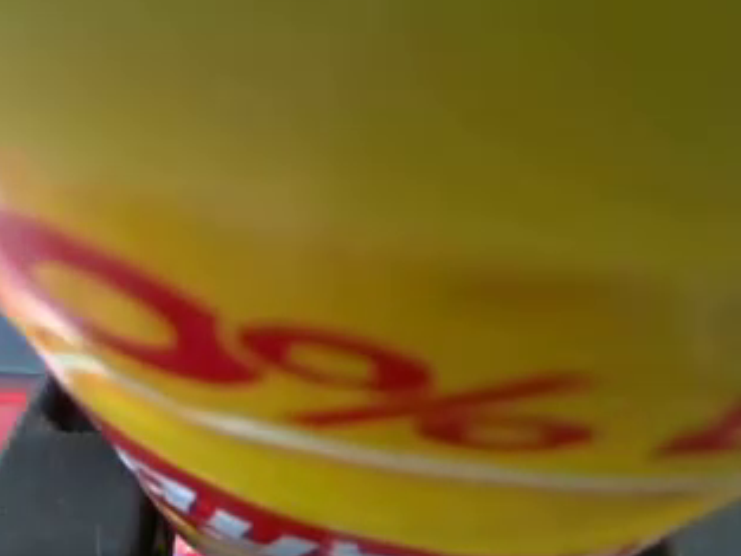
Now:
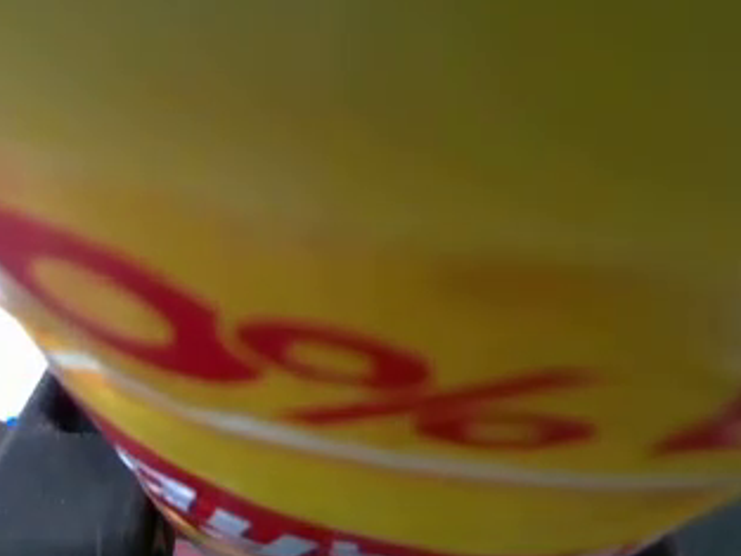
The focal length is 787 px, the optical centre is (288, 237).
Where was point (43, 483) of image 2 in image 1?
on the gripper
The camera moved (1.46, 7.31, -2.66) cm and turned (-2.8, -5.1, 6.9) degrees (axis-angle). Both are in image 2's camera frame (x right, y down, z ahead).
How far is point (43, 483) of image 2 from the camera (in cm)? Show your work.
Match in image 1: it moves with the camera, so can't triangulate
Depth by eye: about 7.8 cm
